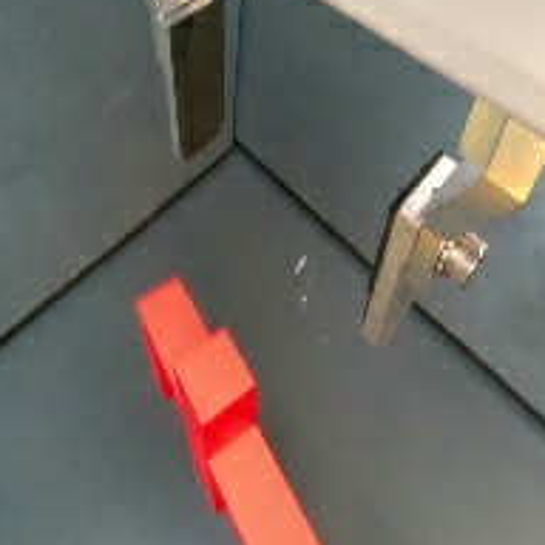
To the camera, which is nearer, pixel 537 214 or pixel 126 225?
pixel 537 214

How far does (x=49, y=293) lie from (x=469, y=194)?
0.334m

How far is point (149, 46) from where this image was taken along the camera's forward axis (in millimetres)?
393

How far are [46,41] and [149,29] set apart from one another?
8.7 cm

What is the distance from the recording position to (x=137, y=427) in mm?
305

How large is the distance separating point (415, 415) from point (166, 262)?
0.720 ft

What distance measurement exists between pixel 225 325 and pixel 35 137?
0.606ft

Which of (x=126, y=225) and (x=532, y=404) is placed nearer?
(x=532, y=404)

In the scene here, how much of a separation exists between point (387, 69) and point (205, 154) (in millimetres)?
173

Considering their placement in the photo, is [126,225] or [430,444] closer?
[430,444]

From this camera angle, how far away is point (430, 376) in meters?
0.334

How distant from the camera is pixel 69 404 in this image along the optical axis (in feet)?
1.023

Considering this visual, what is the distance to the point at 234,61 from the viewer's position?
44.6 centimetres

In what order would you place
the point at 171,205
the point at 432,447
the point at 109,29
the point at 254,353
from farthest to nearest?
the point at 171,205
the point at 109,29
the point at 254,353
the point at 432,447

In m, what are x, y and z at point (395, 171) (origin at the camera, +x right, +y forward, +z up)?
(0.099, 0.364, 0.060)

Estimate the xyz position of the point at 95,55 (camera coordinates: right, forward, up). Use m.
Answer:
(-0.147, 0.366, 0.134)

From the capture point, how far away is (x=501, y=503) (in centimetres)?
28.9

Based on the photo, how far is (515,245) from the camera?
327 mm

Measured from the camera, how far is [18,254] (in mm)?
334

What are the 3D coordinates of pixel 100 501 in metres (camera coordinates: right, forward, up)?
(-0.112, 0.279, -0.112)

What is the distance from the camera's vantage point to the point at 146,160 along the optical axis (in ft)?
1.292

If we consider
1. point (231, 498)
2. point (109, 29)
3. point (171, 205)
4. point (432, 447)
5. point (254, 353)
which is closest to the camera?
point (231, 498)

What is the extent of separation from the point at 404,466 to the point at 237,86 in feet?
1.018
